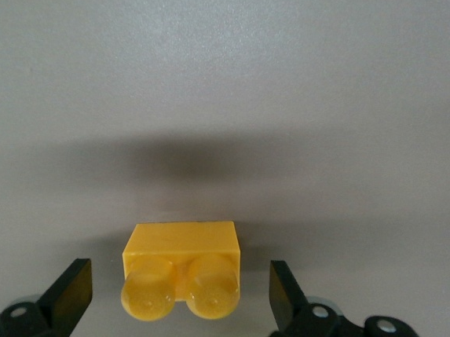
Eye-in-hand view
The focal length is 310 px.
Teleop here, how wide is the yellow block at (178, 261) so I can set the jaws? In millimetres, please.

about 60 millimetres

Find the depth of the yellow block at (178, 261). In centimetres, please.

about 16.0 centimetres

